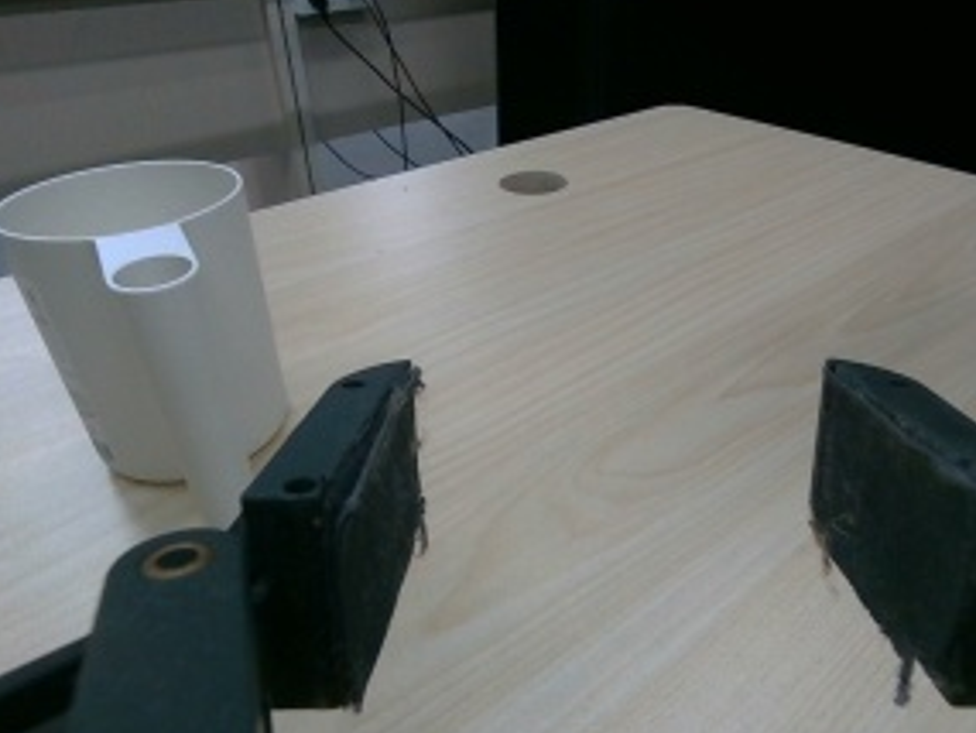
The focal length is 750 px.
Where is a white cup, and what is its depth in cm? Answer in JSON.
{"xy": [142, 316], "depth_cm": 19.1}
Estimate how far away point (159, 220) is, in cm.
28.0
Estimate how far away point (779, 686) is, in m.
0.202
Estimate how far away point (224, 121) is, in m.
1.561
